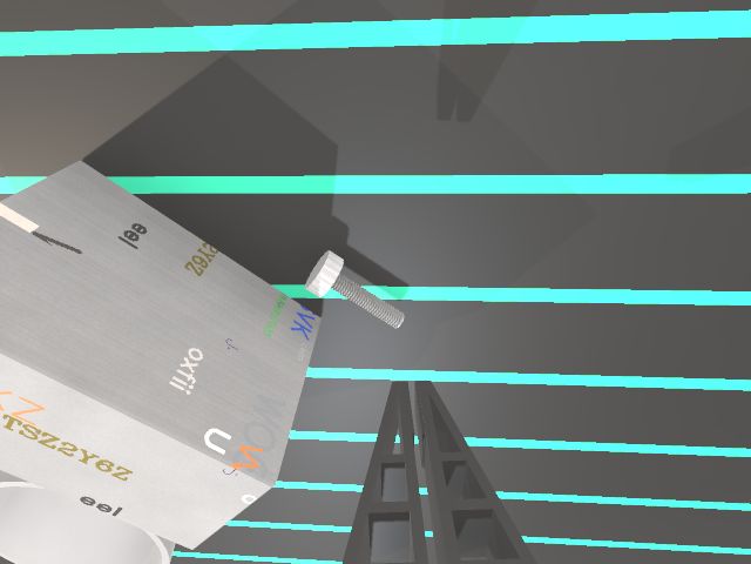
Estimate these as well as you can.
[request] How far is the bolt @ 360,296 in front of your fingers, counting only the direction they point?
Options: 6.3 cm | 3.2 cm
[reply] 6.3 cm
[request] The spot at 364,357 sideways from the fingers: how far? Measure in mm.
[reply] left: 15 mm
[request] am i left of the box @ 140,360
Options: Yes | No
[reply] No
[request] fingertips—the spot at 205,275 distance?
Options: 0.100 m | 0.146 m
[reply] 0.100 m
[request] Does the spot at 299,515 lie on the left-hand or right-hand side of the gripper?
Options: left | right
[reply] left
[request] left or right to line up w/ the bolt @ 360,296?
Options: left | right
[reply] left
